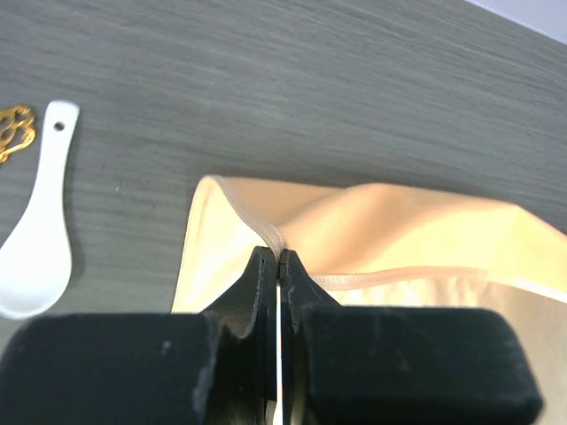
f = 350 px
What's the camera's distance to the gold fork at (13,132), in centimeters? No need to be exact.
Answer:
22
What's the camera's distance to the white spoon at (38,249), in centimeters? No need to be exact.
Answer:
22
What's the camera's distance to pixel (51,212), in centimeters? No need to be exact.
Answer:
23
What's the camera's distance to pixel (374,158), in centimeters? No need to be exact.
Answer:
30
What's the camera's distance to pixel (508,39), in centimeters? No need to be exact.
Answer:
33
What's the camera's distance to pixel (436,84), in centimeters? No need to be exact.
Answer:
31
